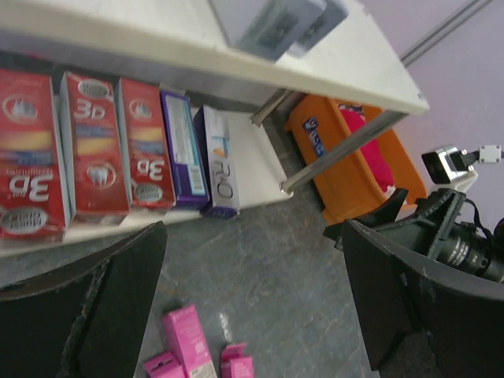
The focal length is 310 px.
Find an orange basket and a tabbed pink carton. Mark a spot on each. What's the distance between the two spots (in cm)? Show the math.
Orange basket: at (349, 189), depth ≈ 68.5 cm
Tabbed pink carton: at (183, 326), depth ≈ 40.0 cm
Gap across the image ≈ 35.1 cm
Depth gap = 68.5 - 40.0 = 28.5 cm
Straight-line distance = sqrt(gap across the image^2 + depth gap^2) = sqrt(35.1^2 + 28.5^2) = 45.2 cm
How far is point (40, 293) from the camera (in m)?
0.07
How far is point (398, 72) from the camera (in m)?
0.41
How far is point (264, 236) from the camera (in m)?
0.61
